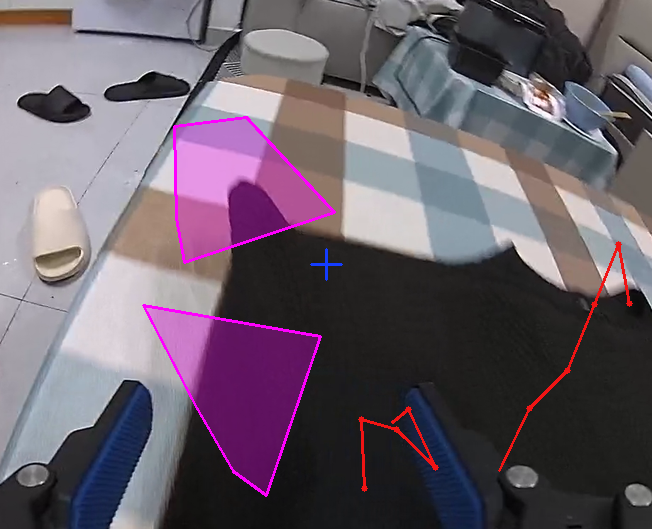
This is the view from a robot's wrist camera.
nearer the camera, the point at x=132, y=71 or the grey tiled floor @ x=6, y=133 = The grey tiled floor @ x=6, y=133
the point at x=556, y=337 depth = 302 mm
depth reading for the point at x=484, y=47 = 1200 mm
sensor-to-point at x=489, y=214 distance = 398 mm
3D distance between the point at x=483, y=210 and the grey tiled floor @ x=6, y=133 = 1386 mm
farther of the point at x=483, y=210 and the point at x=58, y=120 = The point at x=58, y=120
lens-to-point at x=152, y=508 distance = 160 mm
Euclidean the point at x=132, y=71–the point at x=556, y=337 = 1749 mm
